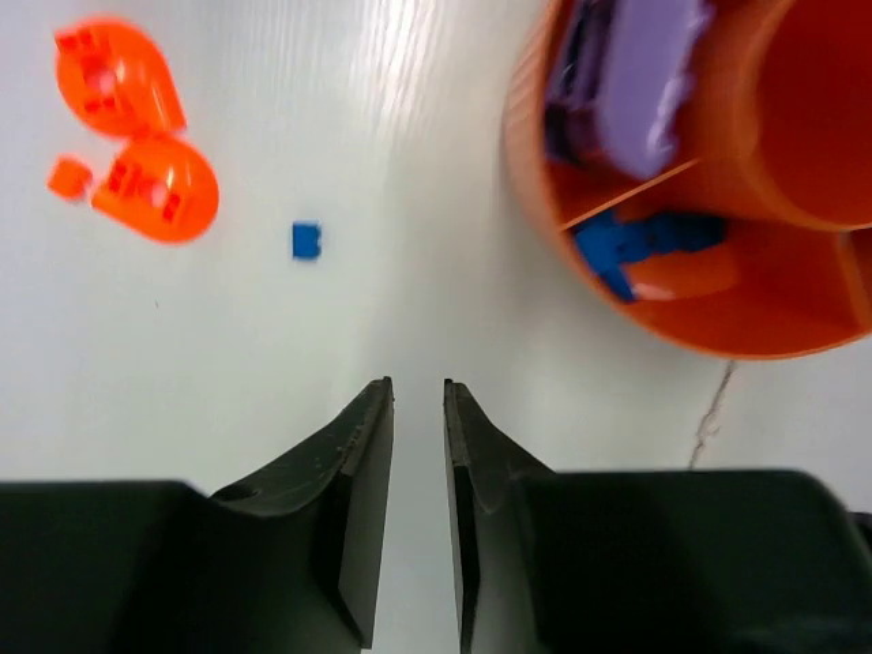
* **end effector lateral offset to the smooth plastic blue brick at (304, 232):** Left 5.4 cm
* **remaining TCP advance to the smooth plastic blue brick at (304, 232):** 10.5 cm
